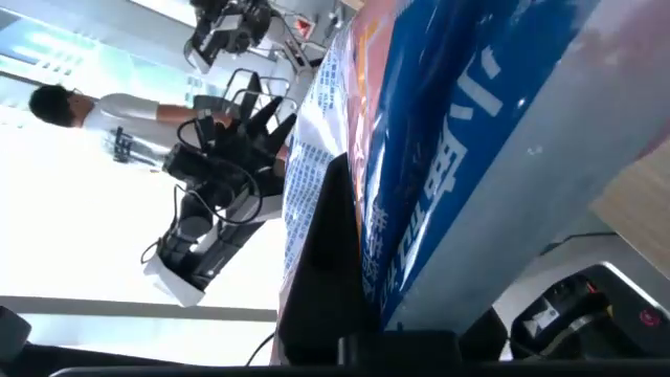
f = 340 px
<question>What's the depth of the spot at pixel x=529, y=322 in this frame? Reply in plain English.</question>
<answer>From the lens, the spot at pixel x=529, y=322 is about 37 in away.</answer>
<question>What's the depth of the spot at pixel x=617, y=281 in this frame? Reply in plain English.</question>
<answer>From the lens, the spot at pixel x=617, y=281 is about 33 in away.</answer>
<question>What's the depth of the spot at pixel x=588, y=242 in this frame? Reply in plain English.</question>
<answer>From the lens, the spot at pixel x=588, y=242 is about 36 in away.</answer>
